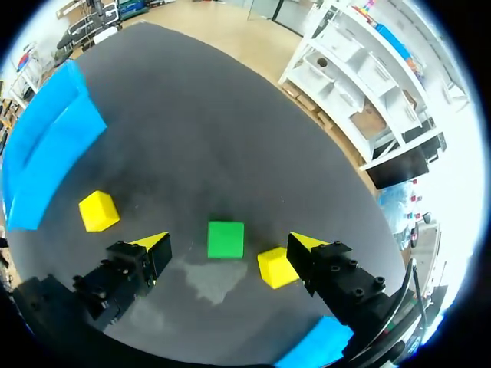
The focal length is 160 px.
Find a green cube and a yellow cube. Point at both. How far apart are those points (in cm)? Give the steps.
Green cube: pixel (225, 239), depth ≈ 12.4 cm
Yellow cube: pixel (278, 267), depth ≈ 12.4 cm
Gap across the image ≈ 5.4 cm
Depth gap = 12.4 - 12.4 = 0.0 cm
Straight-line distance = √(gap across the image² + depth gap²) = √(5.4² + 0.0²) = 5.4 cm
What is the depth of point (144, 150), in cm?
15.9
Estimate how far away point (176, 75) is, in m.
0.194
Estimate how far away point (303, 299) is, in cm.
14.5
